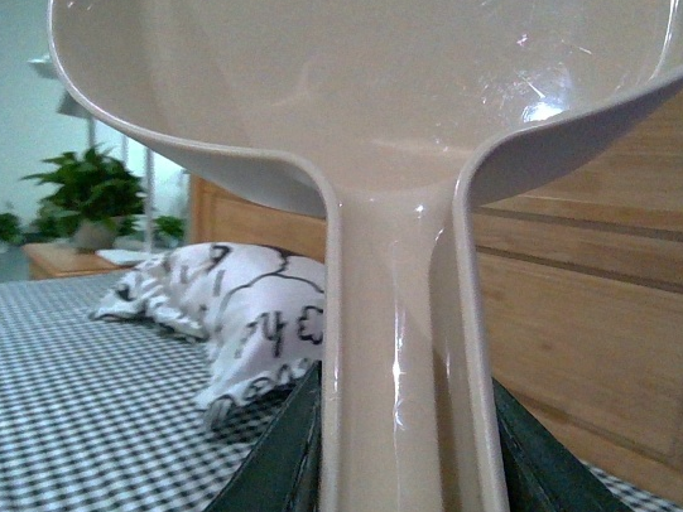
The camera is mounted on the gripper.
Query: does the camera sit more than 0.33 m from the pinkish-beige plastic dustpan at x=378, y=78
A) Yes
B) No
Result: B) No
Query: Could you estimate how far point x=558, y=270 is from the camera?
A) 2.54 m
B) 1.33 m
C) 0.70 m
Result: C) 0.70 m
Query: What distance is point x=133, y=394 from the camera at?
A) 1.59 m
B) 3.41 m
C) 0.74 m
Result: C) 0.74 m
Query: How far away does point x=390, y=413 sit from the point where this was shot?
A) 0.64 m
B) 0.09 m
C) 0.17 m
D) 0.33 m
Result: B) 0.09 m
